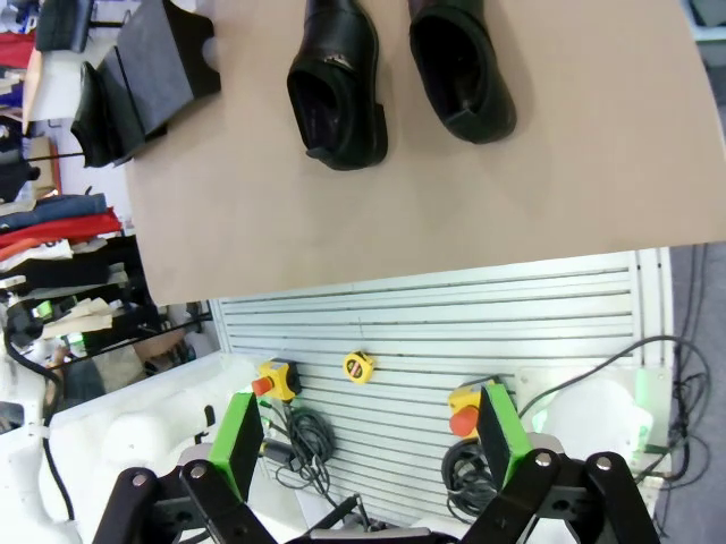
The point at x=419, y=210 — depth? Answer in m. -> 0.488 m
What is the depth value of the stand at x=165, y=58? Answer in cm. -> 60.7 cm
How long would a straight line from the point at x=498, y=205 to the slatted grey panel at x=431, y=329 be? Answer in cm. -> 30.3 cm
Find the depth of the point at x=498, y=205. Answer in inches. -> 16.8 in
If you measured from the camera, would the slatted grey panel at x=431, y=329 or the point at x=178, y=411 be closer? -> the slatted grey panel at x=431, y=329
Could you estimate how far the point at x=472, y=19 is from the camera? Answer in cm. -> 31.2 cm
